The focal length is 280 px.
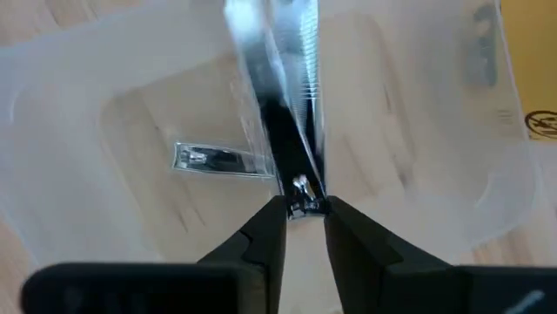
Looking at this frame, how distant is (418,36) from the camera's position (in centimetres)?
16.5

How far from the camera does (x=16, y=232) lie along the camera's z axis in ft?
0.500

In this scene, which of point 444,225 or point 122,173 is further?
point 444,225

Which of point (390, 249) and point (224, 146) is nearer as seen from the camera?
point (390, 249)

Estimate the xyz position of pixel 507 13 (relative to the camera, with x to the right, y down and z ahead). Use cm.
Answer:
(10.1, -6.4, 12.3)

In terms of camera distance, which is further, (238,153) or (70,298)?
(238,153)

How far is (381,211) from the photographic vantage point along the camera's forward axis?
17.9cm

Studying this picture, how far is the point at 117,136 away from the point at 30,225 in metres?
0.069

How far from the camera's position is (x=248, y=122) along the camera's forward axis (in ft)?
0.528

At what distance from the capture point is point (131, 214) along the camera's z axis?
15.9 centimetres

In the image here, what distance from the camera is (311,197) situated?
0.103 metres

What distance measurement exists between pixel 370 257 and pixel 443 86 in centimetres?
15.1

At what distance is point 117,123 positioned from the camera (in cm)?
15.2

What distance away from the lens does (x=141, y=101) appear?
0.498 ft

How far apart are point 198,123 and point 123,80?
4.5 centimetres

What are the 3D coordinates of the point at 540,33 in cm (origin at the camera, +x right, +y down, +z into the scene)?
(10.3, -4.9, 10.9)

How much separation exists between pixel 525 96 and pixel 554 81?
1.4cm

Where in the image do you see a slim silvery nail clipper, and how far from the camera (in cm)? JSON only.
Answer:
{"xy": [291, 113], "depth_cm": 10.5}
